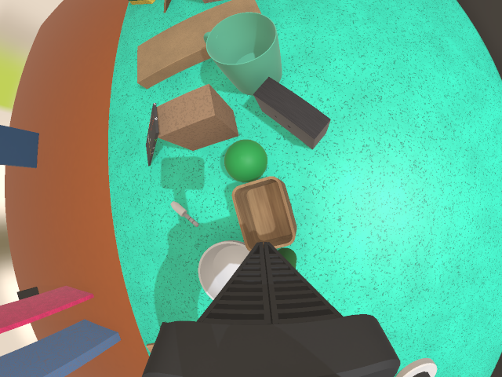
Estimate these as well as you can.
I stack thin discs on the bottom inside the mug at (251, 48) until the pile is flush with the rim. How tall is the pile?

about 0.089 m

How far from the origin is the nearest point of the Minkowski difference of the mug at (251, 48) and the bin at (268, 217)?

about 0.128 m

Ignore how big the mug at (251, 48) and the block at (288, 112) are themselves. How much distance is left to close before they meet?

about 0.008 m

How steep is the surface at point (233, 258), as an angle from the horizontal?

about 0 deg

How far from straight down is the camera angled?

about 14 deg

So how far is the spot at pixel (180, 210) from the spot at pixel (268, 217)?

about 0.135 m

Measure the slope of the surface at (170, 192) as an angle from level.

about 0 deg

